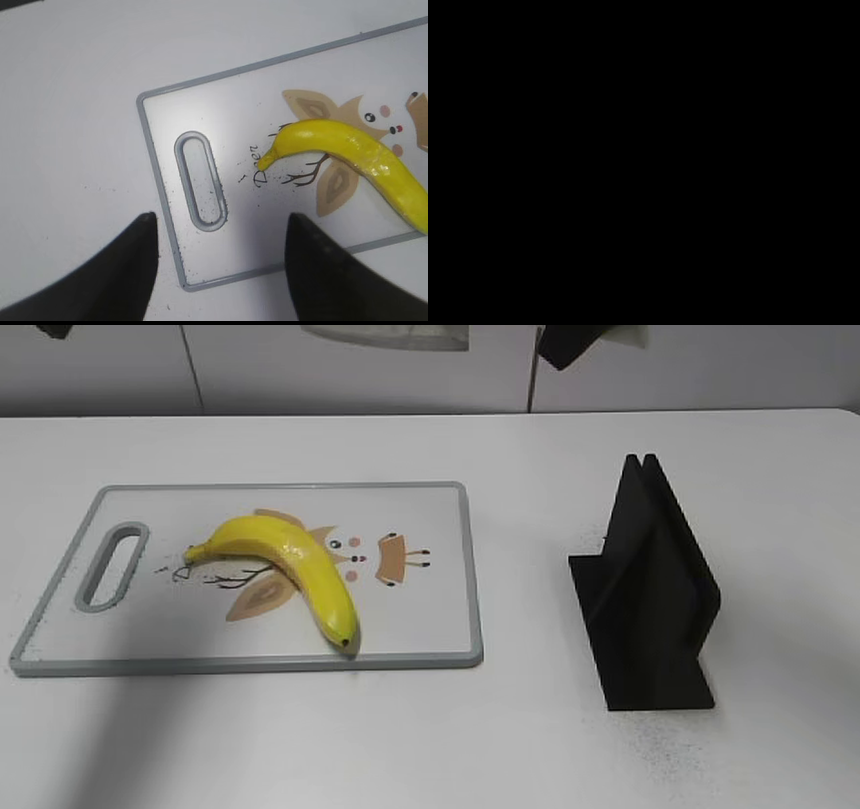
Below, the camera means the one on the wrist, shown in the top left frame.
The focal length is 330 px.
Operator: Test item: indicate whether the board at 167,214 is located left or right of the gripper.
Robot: Left
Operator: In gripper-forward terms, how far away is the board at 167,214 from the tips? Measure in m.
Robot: 0.212 m
